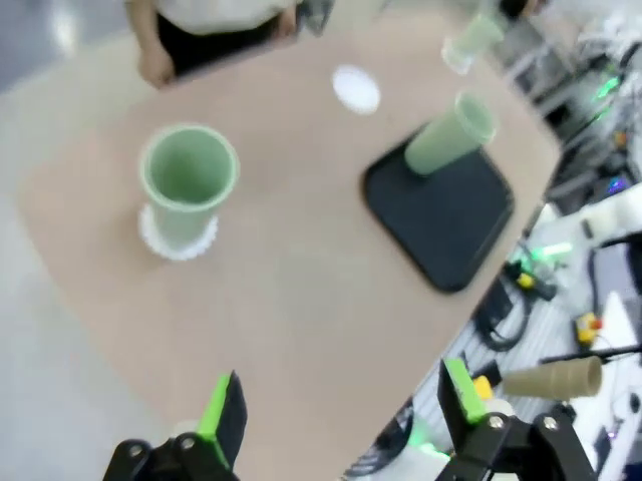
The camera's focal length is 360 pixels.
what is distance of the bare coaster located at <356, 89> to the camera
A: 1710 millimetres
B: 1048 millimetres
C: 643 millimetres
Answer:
C
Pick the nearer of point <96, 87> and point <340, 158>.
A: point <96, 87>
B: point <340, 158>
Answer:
B
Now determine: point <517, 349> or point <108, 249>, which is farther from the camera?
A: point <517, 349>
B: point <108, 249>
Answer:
A
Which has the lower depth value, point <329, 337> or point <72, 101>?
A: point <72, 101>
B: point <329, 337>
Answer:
B
